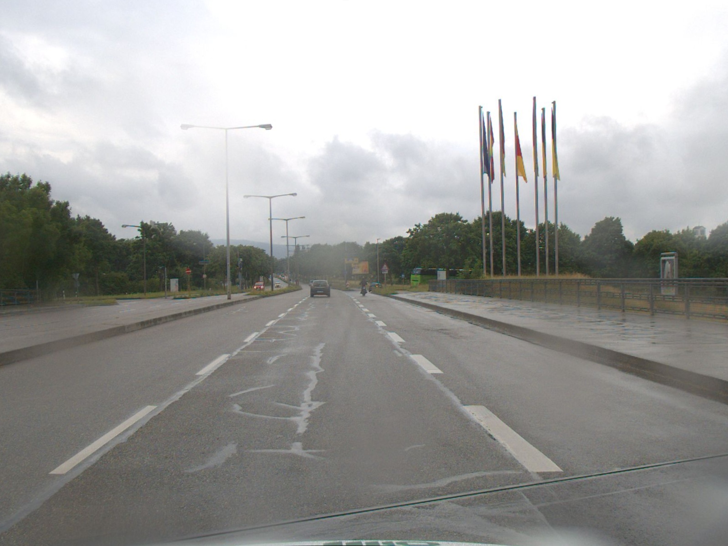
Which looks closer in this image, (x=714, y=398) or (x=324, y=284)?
(x=714, y=398)

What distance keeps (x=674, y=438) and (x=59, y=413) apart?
6171 millimetres

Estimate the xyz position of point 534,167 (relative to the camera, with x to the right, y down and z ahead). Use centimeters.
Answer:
(1852, -1098, 8041)

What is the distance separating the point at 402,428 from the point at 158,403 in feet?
10.0

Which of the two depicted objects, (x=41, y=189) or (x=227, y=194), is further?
(x=41, y=189)

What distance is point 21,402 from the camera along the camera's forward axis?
27.6 feet

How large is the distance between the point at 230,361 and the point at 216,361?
0.26 metres

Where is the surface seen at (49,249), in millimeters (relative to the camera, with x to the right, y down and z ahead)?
(-22235, -1618, 51336)

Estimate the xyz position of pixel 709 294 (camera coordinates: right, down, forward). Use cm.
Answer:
(872, 52, 1881)

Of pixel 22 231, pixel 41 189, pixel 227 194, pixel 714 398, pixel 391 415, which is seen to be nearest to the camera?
pixel 391 415

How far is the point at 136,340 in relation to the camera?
16911mm

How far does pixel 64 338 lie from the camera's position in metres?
15.2

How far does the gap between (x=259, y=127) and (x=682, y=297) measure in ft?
100

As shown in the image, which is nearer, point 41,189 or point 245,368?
point 245,368

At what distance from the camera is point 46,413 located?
766 cm

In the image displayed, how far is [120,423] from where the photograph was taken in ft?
23.4

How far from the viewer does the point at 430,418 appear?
25.1 ft

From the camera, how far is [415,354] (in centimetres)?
1385

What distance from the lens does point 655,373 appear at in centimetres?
1147

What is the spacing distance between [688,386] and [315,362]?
18.7ft

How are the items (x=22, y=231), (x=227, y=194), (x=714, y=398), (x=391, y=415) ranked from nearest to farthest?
(x=391, y=415)
(x=714, y=398)
(x=227, y=194)
(x=22, y=231)

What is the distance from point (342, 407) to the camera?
8178 millimetres

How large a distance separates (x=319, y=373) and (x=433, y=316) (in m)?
17.1
